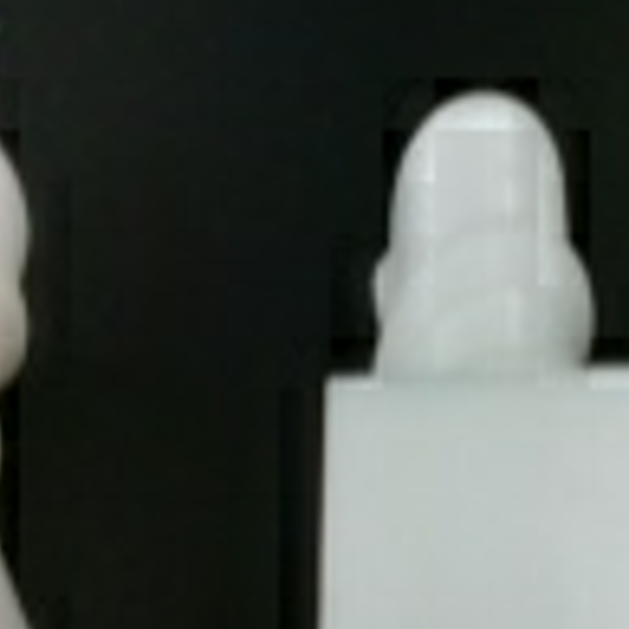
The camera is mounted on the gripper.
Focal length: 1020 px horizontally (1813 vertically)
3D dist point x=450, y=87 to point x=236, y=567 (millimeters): 52
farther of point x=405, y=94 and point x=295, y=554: point x=405, y=94
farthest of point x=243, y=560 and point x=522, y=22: point x=522, y=22
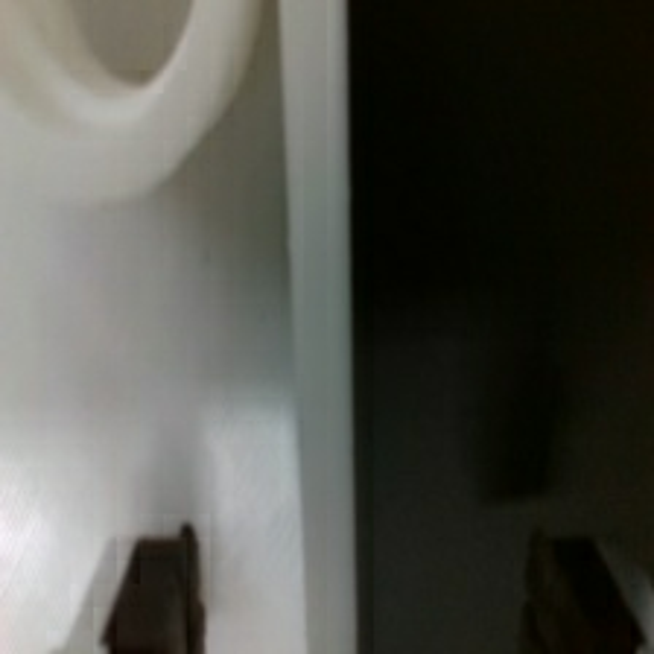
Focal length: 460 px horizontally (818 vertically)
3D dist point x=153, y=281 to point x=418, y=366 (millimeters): 57
